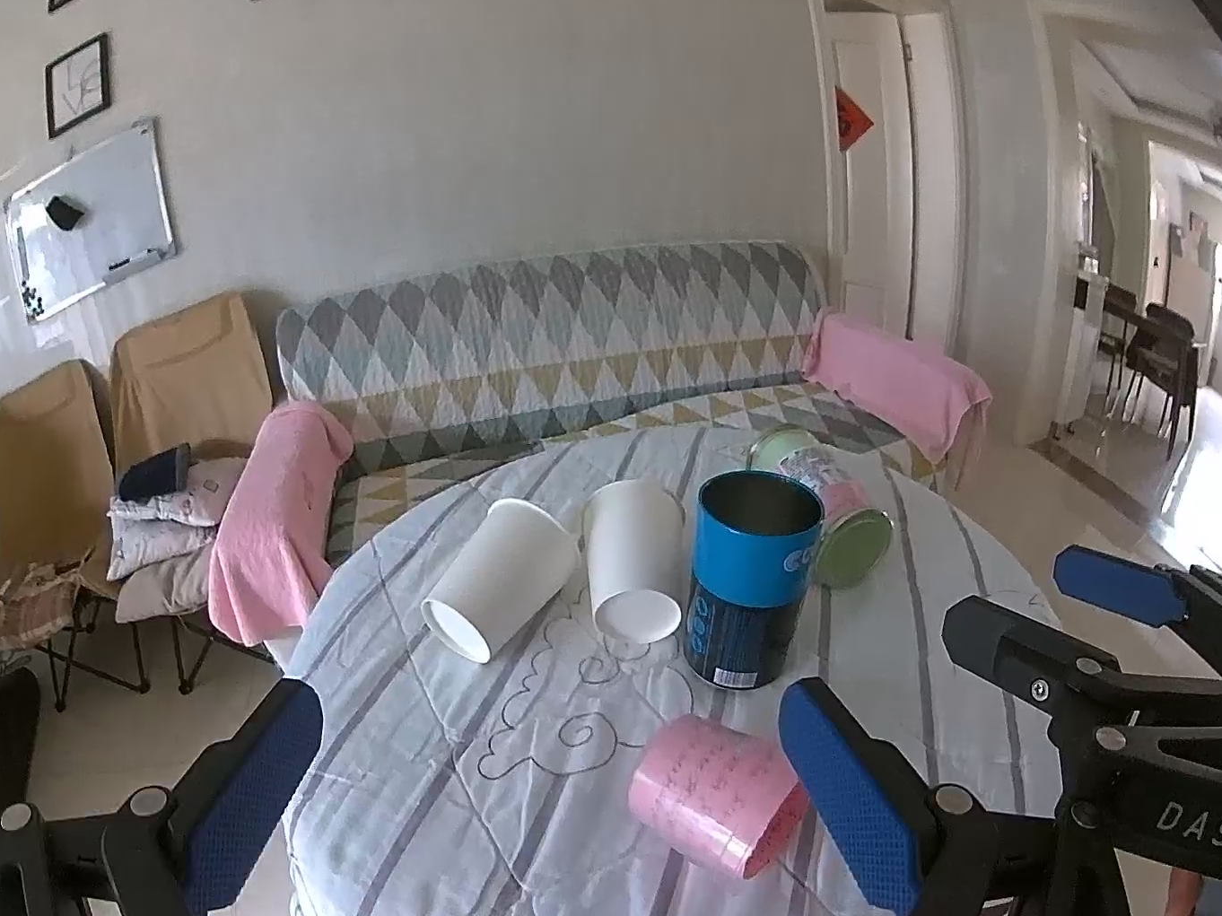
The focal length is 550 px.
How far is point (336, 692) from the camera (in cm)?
31.9
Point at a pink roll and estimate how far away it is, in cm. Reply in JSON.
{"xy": [720, 793], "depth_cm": 19.0}
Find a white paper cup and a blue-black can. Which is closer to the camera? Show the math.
White paper cup: pixel (521, 553), depth: about 33.5 cm
Blue-black can: pixel (746, 595), depth: about 25.7 cm
Comparison: 25.7 < 33.5
Closer to the camera: blue-black can
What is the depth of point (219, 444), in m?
1.313
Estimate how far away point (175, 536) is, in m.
1.075
